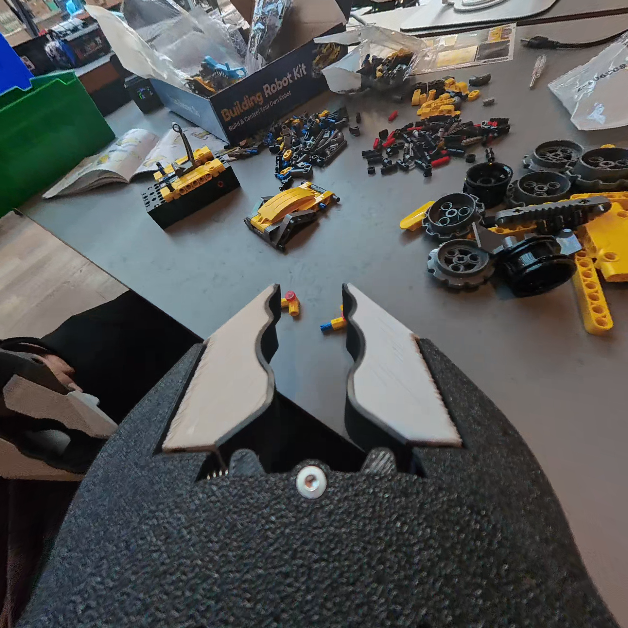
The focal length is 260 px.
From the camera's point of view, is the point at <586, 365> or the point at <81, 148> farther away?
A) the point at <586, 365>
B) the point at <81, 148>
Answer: B
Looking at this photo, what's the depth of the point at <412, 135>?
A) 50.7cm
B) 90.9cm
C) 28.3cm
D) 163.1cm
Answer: C
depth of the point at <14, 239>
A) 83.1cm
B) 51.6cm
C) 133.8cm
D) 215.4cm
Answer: D
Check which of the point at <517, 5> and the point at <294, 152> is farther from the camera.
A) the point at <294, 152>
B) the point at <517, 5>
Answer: B
